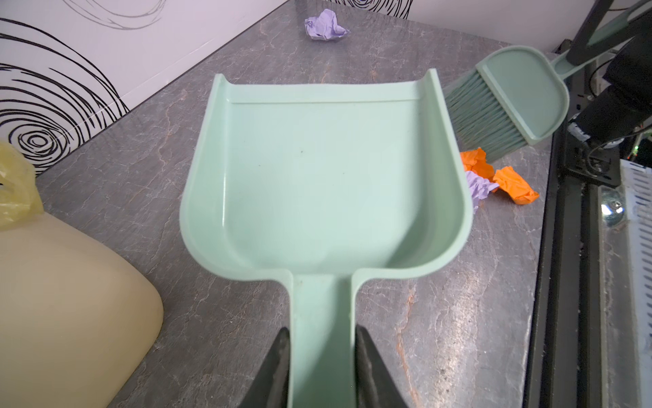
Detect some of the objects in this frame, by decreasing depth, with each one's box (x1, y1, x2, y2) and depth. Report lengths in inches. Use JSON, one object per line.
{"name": "purple crumpled paper", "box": [305, 9, 350, 41], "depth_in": 21.2}
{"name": "orange crumpled paper", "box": [460, 148, 494, 181], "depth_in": 12.8}
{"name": "purple crumpled paper", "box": [466, 171, 499, 214], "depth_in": 12.3}
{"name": "orange crumpled paper", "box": [493, 166, 540, 205], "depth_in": 12.3}

